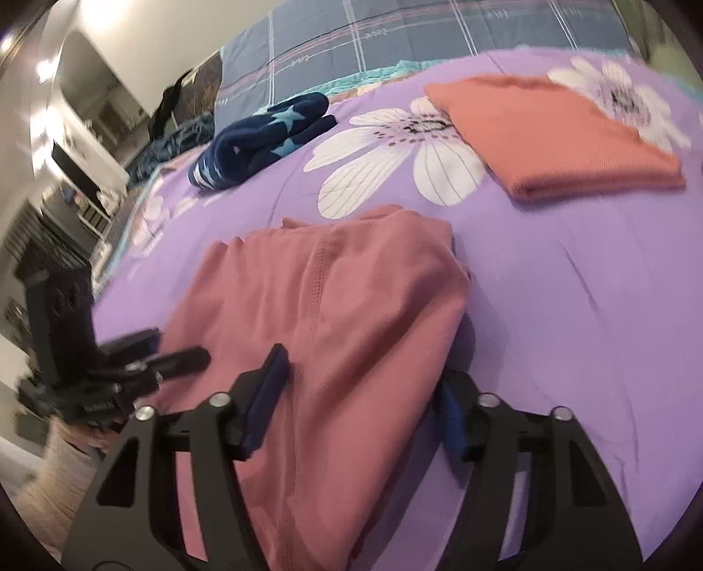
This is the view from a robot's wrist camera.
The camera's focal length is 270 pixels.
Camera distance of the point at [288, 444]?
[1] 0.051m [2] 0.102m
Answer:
2
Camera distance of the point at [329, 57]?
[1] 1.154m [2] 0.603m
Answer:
2
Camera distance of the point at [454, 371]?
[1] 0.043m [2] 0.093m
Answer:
2
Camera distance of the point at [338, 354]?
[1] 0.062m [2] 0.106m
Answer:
2
